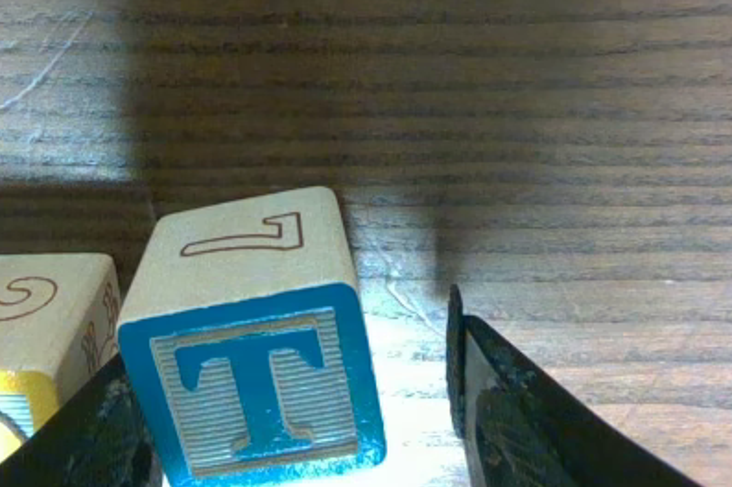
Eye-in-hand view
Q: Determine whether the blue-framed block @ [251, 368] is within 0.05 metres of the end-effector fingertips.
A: yes
